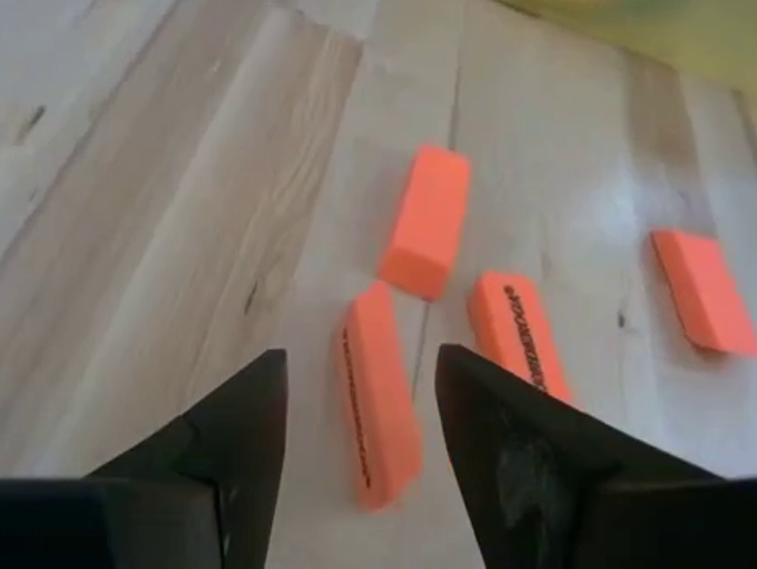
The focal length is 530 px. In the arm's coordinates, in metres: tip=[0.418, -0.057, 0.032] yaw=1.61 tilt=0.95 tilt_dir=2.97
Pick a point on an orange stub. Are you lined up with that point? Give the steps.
Orange stub: at (369, 361)
Where the gripper would land, going straight down: (314, 434)
Error right in the picture ≈ 0.010 m
Error up in the picture ≈ 0.014 m
Picture right, in the arm's axes = (cos(yaw), sin(yaw)) = (cos(1.61), sin(1.61)) = (-0.039, 0.999)
Picture up, in the arm's axes = (-sin(yaw), cos(yaw)) = (-0.999, -0.039)
Move = error right × picture right + error up × picture up = 0.010 × (-0.039, 0.999) + 0.014 × (-0.999, -0.039) = (-0.014, 0.009) m
New position = tip + move = (0.418, -0.057) + (-0.014, 0.009) = (0.404, -0.048) m
Length of the move = √((-0.014)² + 0.009²) = 0.017 m
Lined up (within 0.02 m)? 0.017 < 0.02, so yes
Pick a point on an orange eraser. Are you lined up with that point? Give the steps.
Orange eraser: at (426, 233)
Where the gripper would land, going straight down: (314, 434)
Error right in the picture ≈ 0.036 m
Error up in the picture ≈ 0.066 m
Picture right, in the arm's axes = (cos(yaw), sin(yaw)) = (cos(1.61), sin(1.61)) = (-0.039, 0.999)
Picture up, in the arm's axes = (-sin(yaw), cos(yaw)) = (-0.999, -0.039)
Move = error right × picture right + error up × picture up = 0.036 × (-0.039, 0.999) + 0.066 × (-0.999, -0.039) = (-0.067, 0.033) m
New position = tip + move = (0.418, -0.057) + (-0.067, 0.033) = (0.351, -0.024) m
Length of the move = √((-0.067)² + 0.033²) = 0.075 m
Lined up (within 0.02 m)? 0.075 ≥ 0.02, so no
